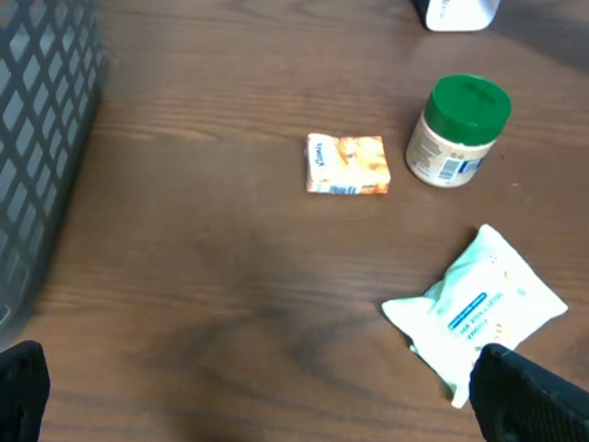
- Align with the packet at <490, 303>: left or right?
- right
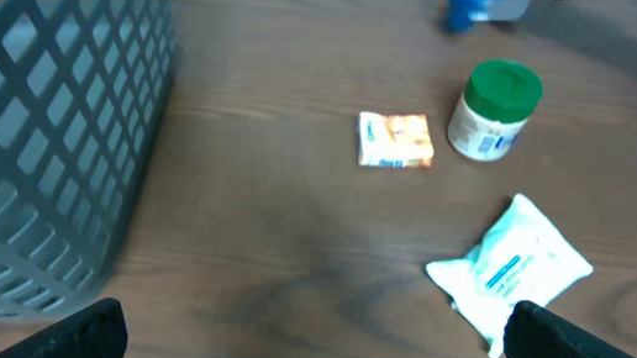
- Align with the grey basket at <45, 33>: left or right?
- left
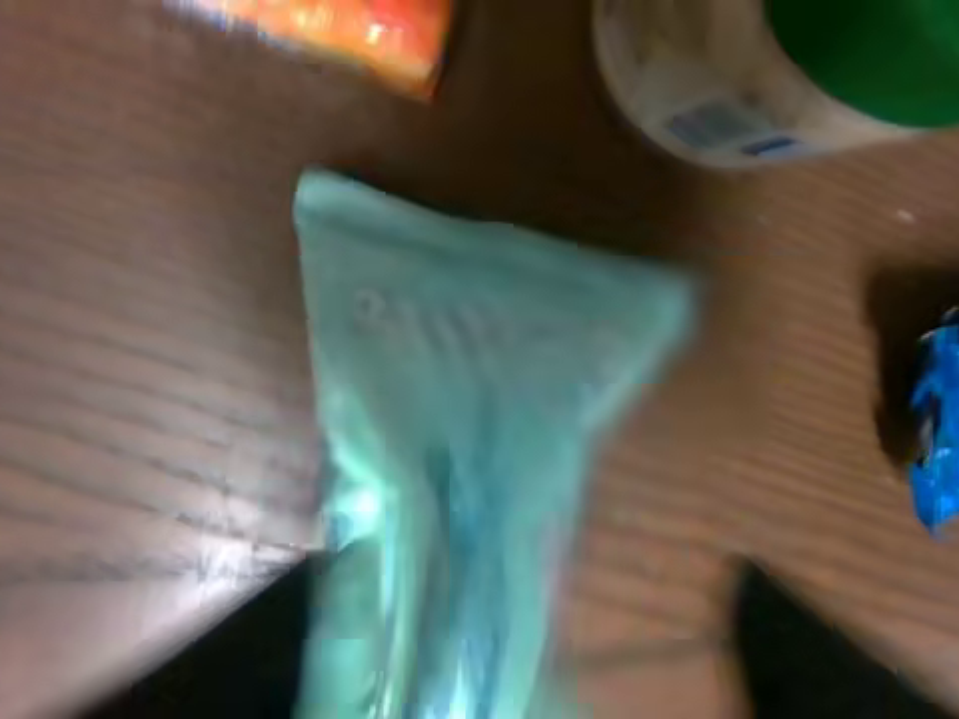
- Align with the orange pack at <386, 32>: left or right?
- left
